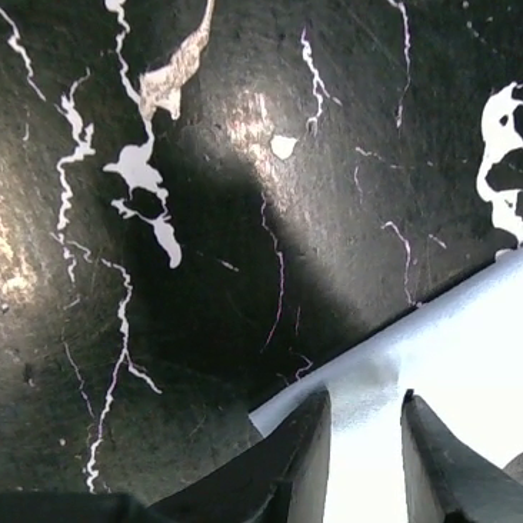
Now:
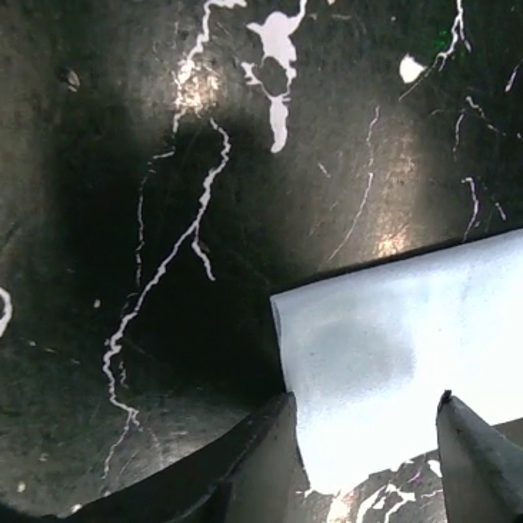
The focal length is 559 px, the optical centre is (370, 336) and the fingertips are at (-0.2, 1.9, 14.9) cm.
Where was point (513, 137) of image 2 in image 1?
[424, 167]
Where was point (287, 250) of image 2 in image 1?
[222, 347]
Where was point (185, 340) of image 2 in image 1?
[154, 450]
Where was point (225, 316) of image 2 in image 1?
[184, 419]
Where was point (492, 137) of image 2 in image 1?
[399, 176]
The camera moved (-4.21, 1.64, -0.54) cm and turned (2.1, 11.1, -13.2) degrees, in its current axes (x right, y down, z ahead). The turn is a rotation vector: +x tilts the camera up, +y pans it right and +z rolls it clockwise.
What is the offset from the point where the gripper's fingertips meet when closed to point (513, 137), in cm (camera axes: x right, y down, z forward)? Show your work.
Match in image 1: (424, 167)
Lens distortion: small
Corrected for the turn = (424, 167) rotated by (-2.1, -11.1, 13.2) degrees = (351, 194)
Parallax in x = 351 − 513 = -162 px
Pixels from centre = 351 − 370 = -19 px
Depth = (focal length × move right − pixels from centre × move ahead) ÷ parallax = (559 × (-4.21) − (-19) × (-0.54)) ÷ (-162) = (-2353.39 − 10.26) ÷ (-162) = -2363.65 ÷ (-162) = 14.6 cm
Right of the camera = (x − centre x) × depth ÷ focal length = (513 − 370) × 14.6 ÷ 559 = 3.7 cm
Down from the camera = (y − centre y) × depth ÷ focal length = (137 − 336) × 14.6 ÷ 559 = -5.2 cm
Offset = (right, down, depth) − fingertips = (3.7, -5.2, 14.6) − (-0.2, 1.9, 14.9) = (3.9, -7.1, -0.3) cm
Would closing now pinch that exact spot? no
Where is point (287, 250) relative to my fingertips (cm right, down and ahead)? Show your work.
Match in image 1: (222, 347)
Lens distortion: small
Corrected for the turn = (222, 347) rotated by (-2.1, -11.1, 13.2) degrees = (98, 319)
Parallax in x = 98 − 287 = -189 px
Pixels from centre = 98 − 370 = -272 px
Depth = (focal length × move right − pixels from centre × move ahead) ÷ parallax = (559 × (-4.21) − (-272) × (-0.54)) ÷ (-189) = (-2353.39 − 146.88) ÷ (-189) = -2500.27 ÷ (-189) = 13.2 cm
Right of the camera = (x − centre x) × depth ÷ focal length = (287 − 370) × 13.2 ÷ 559 = -2.0 cm
Down from the camera = (y − centre y) × depth ÷ focal length = (250 − 336) × 13.2 ÷ 559 = -2.0 cm
Offset = (right, down, depth) − fingertips = (-2.0, -2.0, 13.2) − (-0.2, 1.9, 14.9) = (-1.8, -3.9, -1.7) cm
Would closing now pinch that exact spot? no
